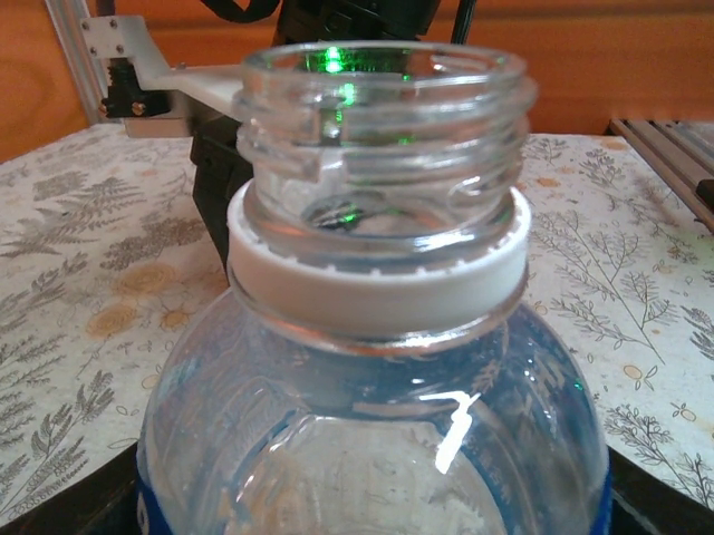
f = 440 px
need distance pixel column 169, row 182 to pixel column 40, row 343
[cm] 23.0 cm
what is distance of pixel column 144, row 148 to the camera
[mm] 525 mm
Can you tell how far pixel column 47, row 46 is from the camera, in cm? 59.5 cm
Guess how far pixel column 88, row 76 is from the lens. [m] 0.639 m
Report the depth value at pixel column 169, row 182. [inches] 17.1 in
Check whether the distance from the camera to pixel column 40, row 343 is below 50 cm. yep
